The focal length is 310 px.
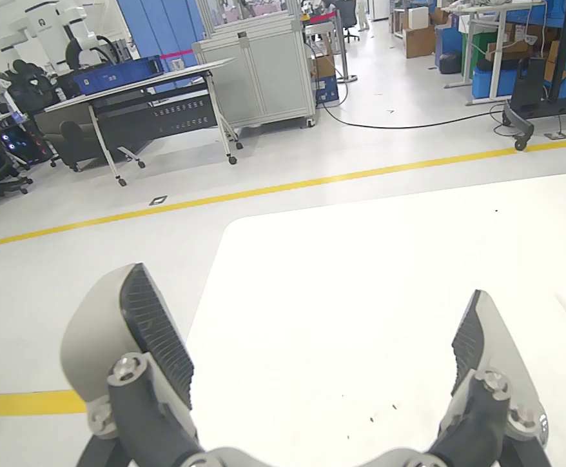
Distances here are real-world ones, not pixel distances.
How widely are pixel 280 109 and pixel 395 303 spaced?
2939mm

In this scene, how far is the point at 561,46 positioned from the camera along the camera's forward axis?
1.683m

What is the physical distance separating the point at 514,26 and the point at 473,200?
9.132ft

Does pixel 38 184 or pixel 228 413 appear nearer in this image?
pixel 228 413

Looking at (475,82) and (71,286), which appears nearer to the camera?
(71,286)

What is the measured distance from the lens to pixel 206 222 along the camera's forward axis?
2.047 meters

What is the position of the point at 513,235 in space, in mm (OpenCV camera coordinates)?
(299, 0, 368)

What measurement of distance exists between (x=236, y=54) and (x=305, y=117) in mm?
829

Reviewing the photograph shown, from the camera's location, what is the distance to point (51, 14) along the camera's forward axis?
10.338 ft

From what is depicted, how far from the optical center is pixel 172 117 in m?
2.752

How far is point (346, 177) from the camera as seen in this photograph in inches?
81.43

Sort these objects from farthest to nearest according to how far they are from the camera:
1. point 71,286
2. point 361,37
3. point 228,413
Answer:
1. point 361,37
2. point 71,286
3. point 228,413

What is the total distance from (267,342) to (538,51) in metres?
2.968

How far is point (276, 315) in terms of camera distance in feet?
1.192

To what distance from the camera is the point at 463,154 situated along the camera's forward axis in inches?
77.08

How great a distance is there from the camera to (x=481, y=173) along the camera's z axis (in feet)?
5.683

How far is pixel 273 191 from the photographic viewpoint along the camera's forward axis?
84.66 inches

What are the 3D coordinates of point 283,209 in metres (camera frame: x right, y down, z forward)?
(0.009, -0.145, 1.942)

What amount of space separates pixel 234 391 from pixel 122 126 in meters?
3.039

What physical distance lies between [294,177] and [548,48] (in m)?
2.057

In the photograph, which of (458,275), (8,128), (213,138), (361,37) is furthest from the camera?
(361,37)

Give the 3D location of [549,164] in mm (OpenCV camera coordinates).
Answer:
(1541, -419, 1644)
